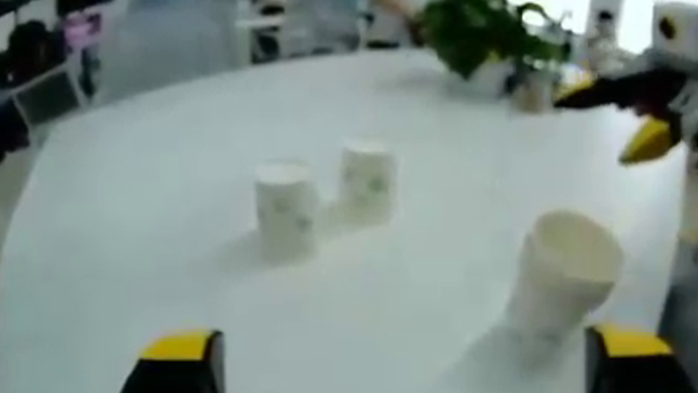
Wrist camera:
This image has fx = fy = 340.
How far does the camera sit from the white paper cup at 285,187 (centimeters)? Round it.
28 centimeters.

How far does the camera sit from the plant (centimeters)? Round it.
71 centimeters.

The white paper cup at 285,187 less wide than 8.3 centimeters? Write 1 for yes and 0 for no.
1

